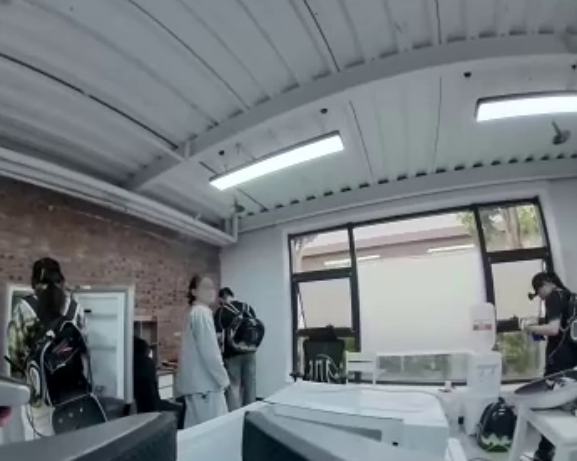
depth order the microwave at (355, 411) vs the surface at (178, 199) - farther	The surface at (178, 199).
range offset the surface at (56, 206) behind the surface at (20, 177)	0.42 m.
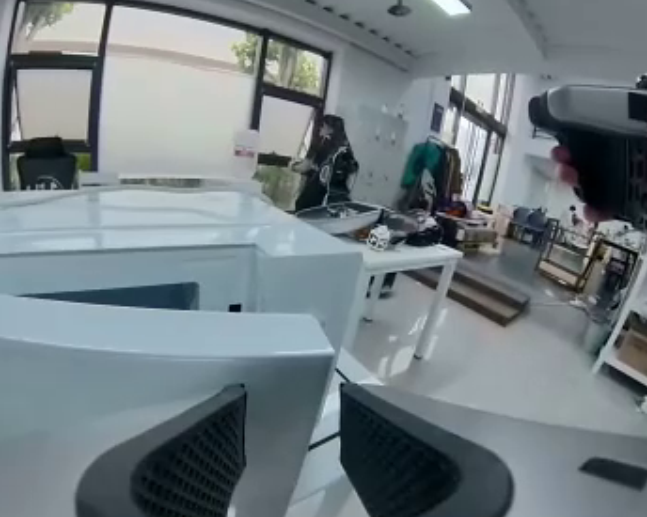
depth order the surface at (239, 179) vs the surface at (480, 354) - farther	The surface at (239, 179).
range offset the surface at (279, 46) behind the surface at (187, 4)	0.77 m.
